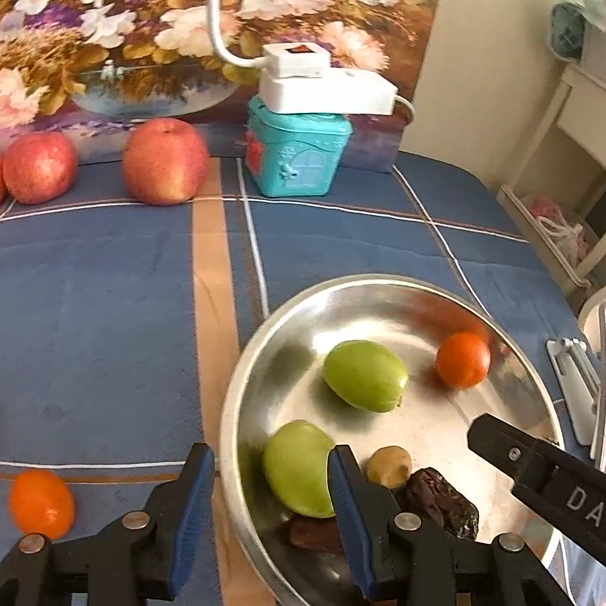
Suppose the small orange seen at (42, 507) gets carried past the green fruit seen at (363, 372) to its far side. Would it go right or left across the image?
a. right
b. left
a. right
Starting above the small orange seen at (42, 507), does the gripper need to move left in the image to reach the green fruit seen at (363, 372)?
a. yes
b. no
b. no
